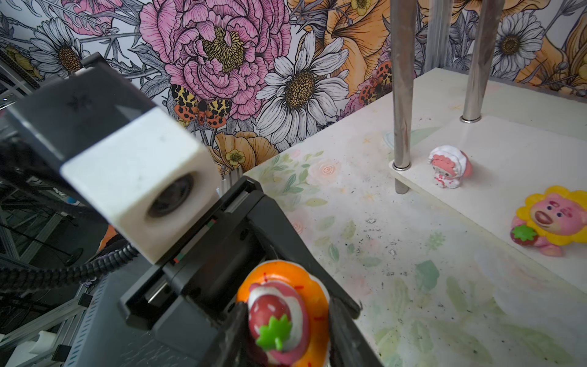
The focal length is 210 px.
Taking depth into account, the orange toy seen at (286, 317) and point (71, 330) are 78.0 cm apart.
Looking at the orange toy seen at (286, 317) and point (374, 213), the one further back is point (374, 213).
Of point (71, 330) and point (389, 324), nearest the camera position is point (389, 324).
